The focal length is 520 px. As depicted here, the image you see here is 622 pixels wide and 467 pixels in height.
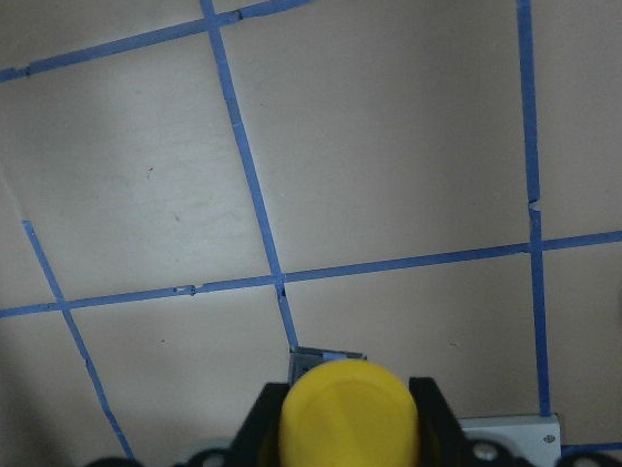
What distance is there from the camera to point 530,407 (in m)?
0.528

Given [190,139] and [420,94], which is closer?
[420,94]

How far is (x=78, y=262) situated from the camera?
537 mm

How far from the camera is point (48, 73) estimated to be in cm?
45.6

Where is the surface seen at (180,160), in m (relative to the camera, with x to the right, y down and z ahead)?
(-0.120, -0.067, 0.472)

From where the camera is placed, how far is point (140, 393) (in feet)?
1.976

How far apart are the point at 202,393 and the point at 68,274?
197 millimetres

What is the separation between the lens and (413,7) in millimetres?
391

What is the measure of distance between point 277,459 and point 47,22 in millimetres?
442

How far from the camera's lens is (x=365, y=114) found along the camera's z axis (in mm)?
430

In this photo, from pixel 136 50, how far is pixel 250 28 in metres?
0.102

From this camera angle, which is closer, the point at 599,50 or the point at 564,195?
the point at 599,50

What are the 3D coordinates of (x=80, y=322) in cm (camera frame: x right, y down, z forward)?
(-25.5, 9.8, 57.1)

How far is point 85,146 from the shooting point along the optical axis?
0.481 m

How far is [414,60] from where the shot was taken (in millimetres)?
407

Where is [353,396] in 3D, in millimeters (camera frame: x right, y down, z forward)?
(11, 44, 141)

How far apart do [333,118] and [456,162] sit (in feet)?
0.362

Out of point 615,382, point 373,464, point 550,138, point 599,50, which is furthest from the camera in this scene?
point 615,382

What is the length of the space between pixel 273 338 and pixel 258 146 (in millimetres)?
205

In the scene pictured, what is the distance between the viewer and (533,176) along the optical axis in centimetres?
43.1

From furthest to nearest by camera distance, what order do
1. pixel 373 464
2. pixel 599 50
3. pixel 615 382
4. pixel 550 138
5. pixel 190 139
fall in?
pixel 615 382 > pixel 190 139 > pixel 550 138 > pixel 599 50 > pixel 373 464

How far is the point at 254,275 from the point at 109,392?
0.252 metres

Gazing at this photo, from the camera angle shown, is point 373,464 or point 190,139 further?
point 190,139
